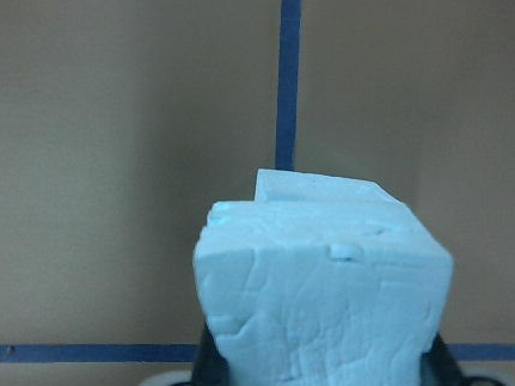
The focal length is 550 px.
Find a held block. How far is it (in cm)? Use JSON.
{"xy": [323, 314], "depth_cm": 13.3}
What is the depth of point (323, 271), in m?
0.132
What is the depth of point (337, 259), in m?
0.132
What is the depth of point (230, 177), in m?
0.281
